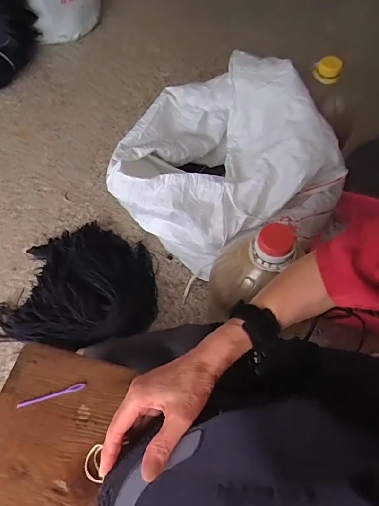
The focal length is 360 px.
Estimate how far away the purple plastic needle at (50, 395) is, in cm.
44.3
